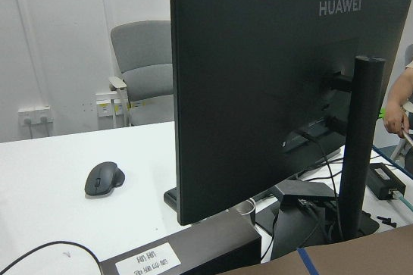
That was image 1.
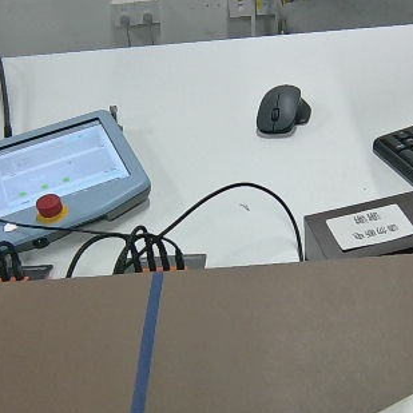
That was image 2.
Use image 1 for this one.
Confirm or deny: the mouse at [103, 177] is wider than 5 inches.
No.
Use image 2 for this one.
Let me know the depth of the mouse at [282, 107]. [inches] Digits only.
34.6
